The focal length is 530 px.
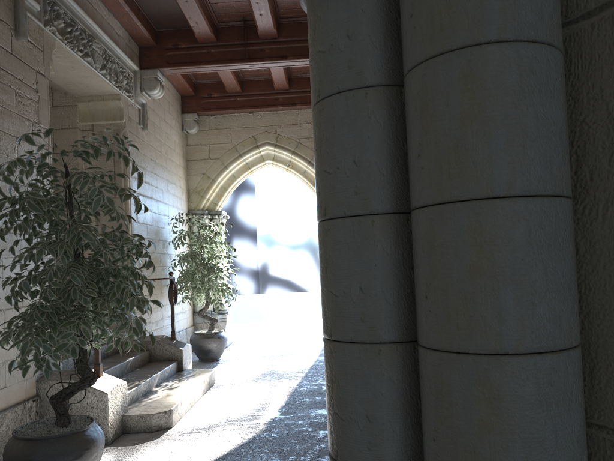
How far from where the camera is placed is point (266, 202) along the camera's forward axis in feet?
28.1

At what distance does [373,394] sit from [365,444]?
94 millimetres

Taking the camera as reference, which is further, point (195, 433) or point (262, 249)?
point (262, 249)

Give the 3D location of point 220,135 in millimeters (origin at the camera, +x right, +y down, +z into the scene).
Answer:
(-1095, -1506, 6712)

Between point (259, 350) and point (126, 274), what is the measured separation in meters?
3.98

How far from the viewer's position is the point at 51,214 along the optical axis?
7.58 feet

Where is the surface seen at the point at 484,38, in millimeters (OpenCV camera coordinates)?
(265, -324, 793)

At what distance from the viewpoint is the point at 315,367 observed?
5071mm

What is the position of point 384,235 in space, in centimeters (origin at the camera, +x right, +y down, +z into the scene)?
(14, -4, 95)

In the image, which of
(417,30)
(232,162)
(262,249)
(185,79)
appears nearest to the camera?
(417,30)

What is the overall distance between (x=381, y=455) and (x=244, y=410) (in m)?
2.84

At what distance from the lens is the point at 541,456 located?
78cm

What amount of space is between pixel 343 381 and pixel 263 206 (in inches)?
302

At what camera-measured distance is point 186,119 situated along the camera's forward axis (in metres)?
6.58

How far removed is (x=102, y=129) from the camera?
15.4ft

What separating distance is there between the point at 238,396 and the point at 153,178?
2.48m

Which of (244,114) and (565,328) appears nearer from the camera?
(565,328)

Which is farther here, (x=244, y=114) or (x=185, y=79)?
(x=244, y=114)

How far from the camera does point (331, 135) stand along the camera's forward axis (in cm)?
100

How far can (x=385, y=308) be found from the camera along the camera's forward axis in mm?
952

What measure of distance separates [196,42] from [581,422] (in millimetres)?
5077

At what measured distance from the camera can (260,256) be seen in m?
8.54

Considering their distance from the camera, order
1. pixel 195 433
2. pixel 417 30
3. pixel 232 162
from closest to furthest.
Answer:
pixel 417 30
pixel 195 433
pixel 232 162
